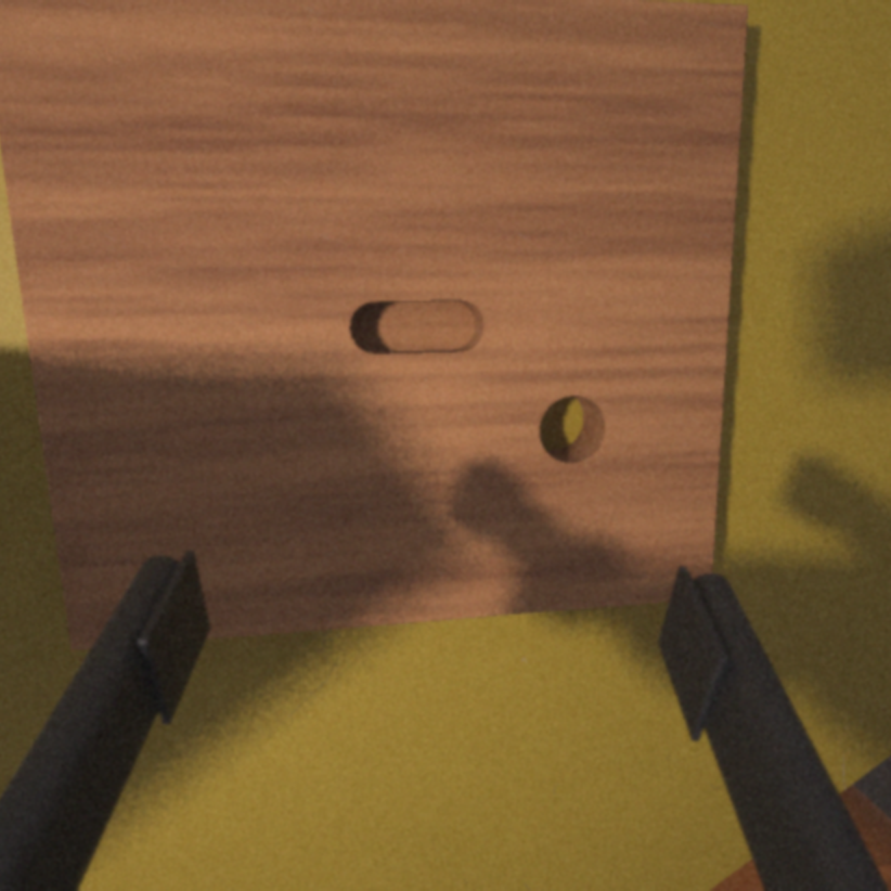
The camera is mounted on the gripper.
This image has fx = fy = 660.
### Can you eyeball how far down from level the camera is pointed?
76 degrees

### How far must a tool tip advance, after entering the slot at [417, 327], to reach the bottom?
15 mm

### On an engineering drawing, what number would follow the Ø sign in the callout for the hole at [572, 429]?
21 mm

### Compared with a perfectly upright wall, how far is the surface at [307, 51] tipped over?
90 degrees

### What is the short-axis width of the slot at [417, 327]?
15 mm

